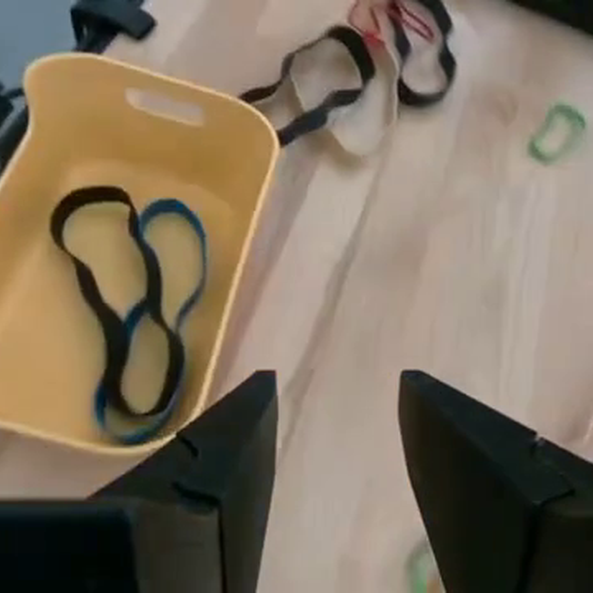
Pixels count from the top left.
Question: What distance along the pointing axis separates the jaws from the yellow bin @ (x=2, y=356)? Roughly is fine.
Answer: About 6 inches.

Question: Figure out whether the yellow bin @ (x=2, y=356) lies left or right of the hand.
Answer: Left.

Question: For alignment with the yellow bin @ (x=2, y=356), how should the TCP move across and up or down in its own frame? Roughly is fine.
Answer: Left by 6 inches; down by 3 inches.

